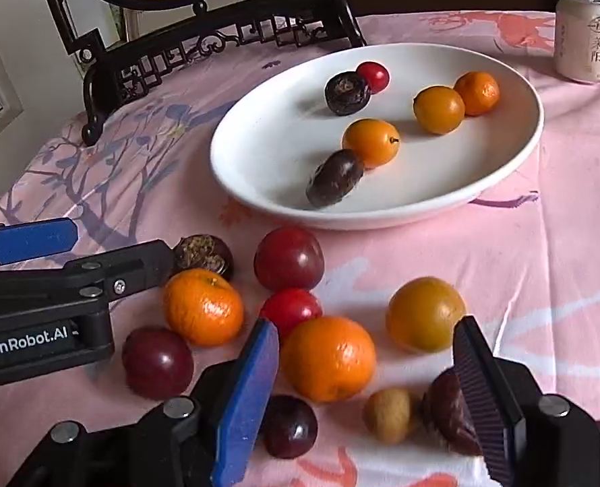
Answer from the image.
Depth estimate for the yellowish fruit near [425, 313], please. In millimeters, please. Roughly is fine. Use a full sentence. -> The yellowish fruit near [425, 313] lies at roughly 174 millimetres from the camera.
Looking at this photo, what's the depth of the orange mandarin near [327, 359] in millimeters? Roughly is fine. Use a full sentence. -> The z-distance from the camera to the orange mandarin near [327, 359] is 165 millimetres.
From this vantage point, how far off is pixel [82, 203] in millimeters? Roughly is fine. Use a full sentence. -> Looking through the camera, pixel [82, 203] is about 387 millimetres away.
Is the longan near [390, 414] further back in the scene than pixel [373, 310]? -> nope
